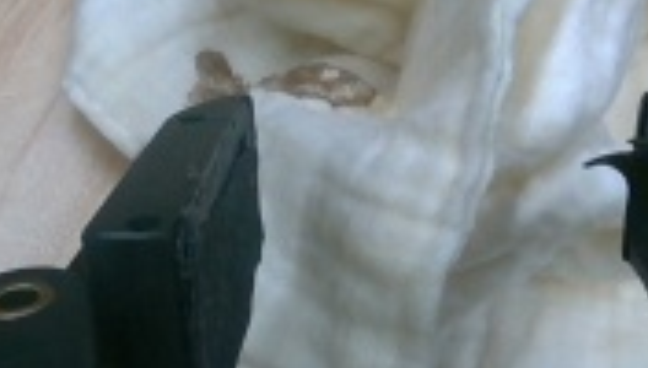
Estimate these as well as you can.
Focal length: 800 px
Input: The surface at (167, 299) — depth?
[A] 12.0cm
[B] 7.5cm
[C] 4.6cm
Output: B
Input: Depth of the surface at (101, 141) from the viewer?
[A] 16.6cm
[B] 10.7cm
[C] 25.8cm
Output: A
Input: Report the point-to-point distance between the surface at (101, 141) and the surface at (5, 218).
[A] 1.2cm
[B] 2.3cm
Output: B
